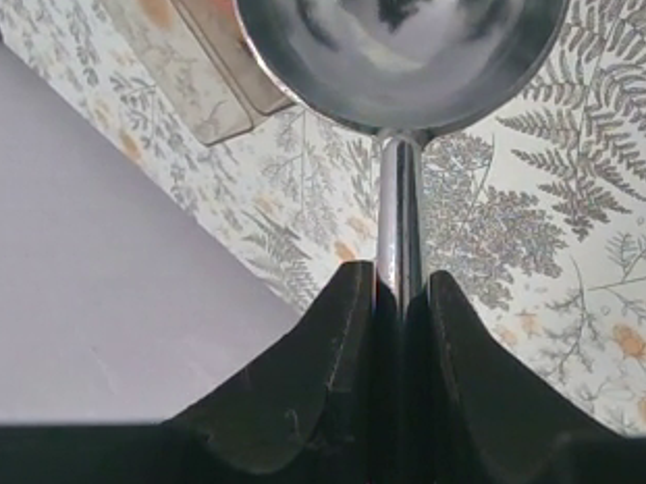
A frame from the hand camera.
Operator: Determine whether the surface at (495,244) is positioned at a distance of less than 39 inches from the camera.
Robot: yep
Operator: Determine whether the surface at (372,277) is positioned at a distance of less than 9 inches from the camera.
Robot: yep
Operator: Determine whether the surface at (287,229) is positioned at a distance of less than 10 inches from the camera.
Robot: nope
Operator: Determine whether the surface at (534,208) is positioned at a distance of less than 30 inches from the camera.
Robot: yep
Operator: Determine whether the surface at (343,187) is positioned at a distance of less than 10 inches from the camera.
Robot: nope
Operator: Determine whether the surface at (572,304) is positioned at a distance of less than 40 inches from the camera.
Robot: yep
